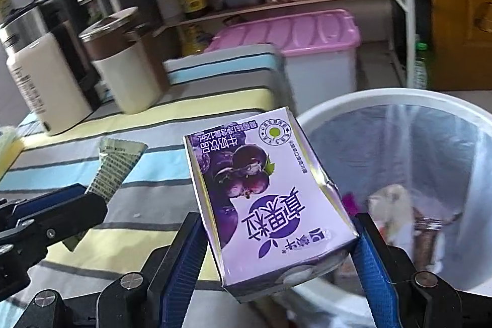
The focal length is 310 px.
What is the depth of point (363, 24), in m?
1.267
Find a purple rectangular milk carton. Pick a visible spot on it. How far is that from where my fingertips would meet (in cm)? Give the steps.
Where the fingertips would meet: at (277, 228), depth ≈ 12.9 cm
Purple rectangular milk carton: at (268, 207), depth ≈ 11.3 cm
Forward = object depth − fingertip depth = 11.3 − 12.9 = -1.6 cm
Right of the fingertips ≈ -0.4 cm
Down from the fingertips ≈ -1.3 cm
Total distance = √(forward² + right² + down²) = √((-1.6)² + (-0.4)² + (-1.3)²) = 2.1 cm
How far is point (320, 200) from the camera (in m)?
0.114
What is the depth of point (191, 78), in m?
0.451
